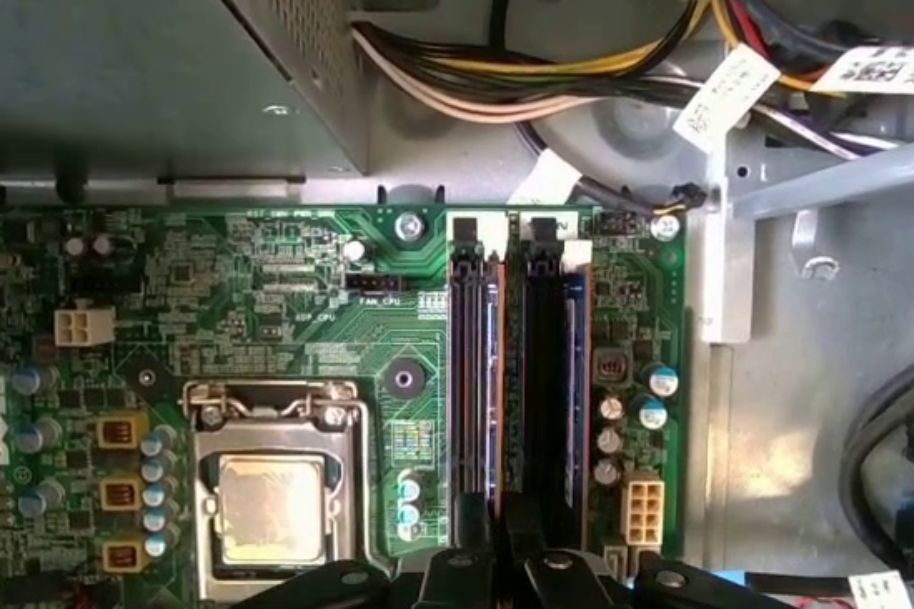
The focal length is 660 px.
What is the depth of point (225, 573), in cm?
19.2
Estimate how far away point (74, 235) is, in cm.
18.8
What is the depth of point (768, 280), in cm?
20.4
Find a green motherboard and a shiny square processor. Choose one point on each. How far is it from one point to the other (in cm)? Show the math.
Green motherboard: at (180, 406), depth ≈ 19.1 cm
Shiny square processor: at (272, 496), depth ≈ 18.9 cm
Difference in the image plane ≈ 3.7 cm
Depth difference = 19.1 − 18.9 = 0.2 cm
Distance = √(difference in the image plane² + depth difference²) = √(3.7² + 0.2²) = 3.7 cm
